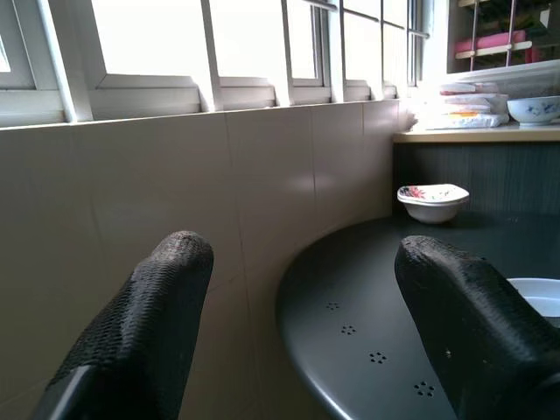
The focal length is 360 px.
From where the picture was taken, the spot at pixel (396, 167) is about 85.3 cm away.
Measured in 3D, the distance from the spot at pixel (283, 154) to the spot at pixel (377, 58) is 49.0 cm.
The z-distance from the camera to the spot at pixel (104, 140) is 34.2 cm.
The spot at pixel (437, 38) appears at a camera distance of 101.4 cm.
